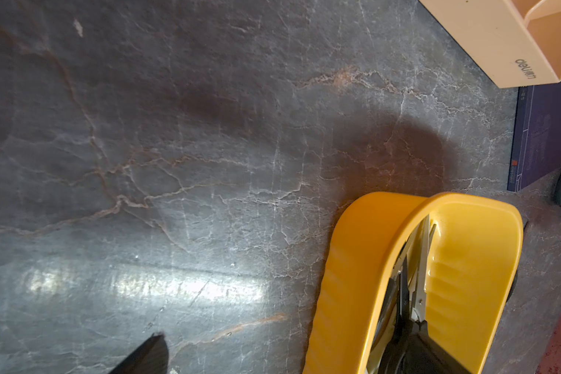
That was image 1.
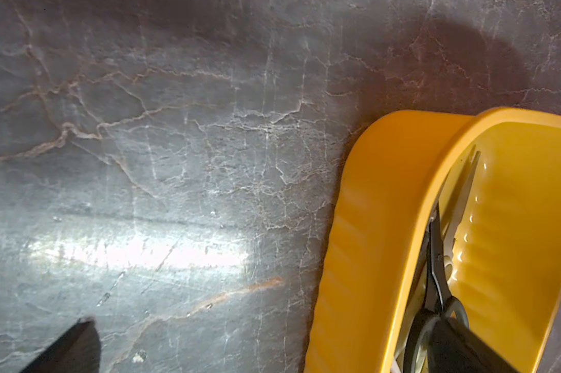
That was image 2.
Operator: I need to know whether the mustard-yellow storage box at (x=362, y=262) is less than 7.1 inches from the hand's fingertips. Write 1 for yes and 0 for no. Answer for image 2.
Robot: 1
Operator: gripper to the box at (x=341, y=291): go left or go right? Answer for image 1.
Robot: right
